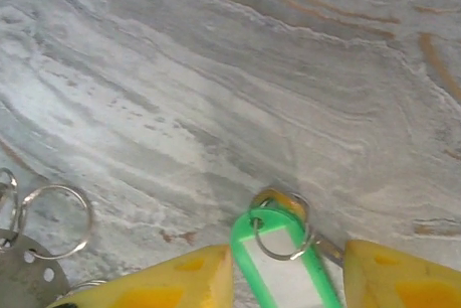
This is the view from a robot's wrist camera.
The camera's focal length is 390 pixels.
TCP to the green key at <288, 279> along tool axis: 1 centimetre
